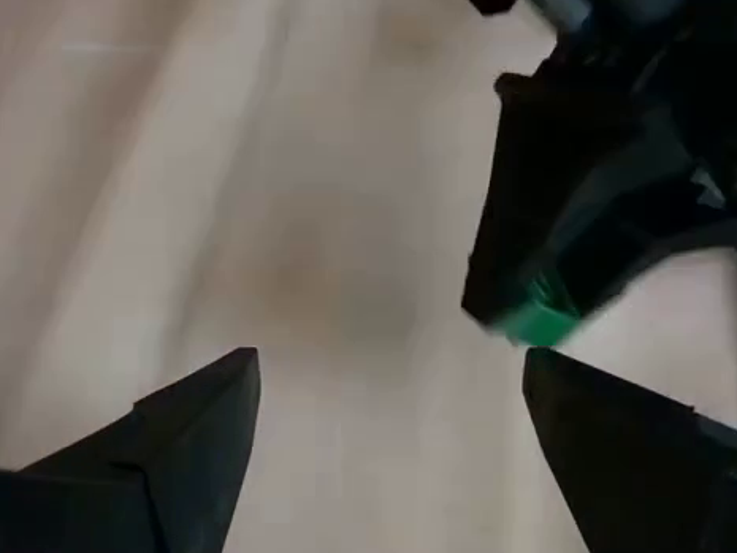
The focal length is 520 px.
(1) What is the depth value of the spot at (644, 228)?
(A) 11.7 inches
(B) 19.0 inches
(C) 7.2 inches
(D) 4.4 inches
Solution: C
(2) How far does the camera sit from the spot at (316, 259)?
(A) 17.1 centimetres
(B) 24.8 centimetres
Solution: B
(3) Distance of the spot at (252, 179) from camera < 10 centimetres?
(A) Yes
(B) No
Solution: B
